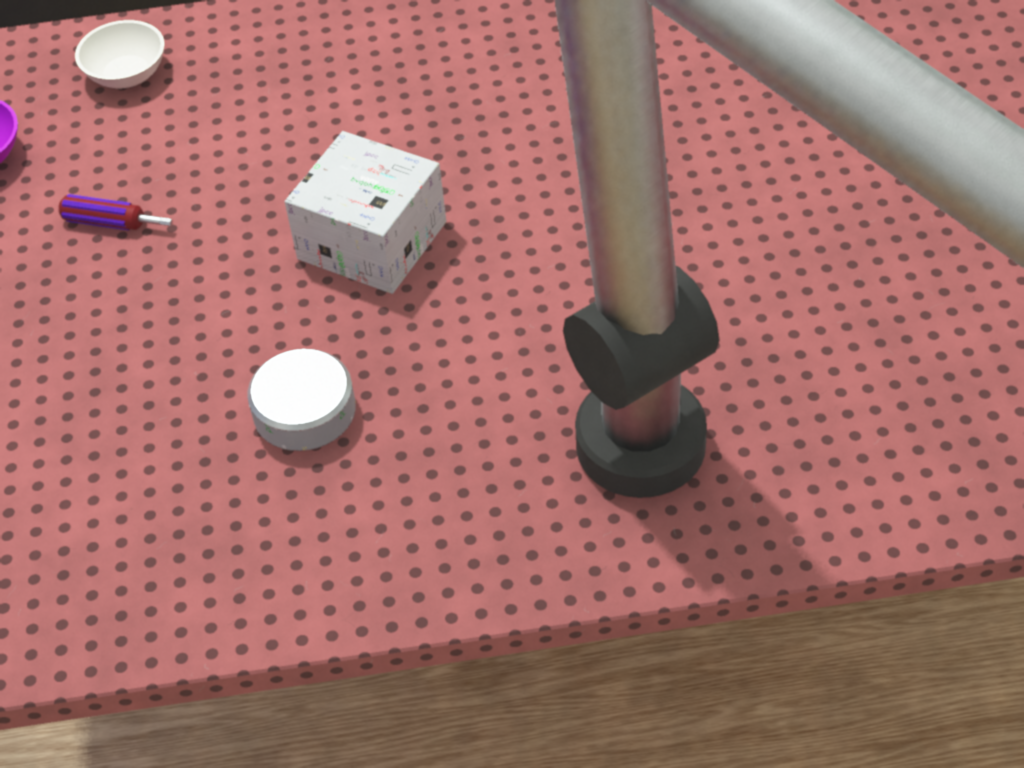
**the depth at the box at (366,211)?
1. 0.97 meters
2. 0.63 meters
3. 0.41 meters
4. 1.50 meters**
4

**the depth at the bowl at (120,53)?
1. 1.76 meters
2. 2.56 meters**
1

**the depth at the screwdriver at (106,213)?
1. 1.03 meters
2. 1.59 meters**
2

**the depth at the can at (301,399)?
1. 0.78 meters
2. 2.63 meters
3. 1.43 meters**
3

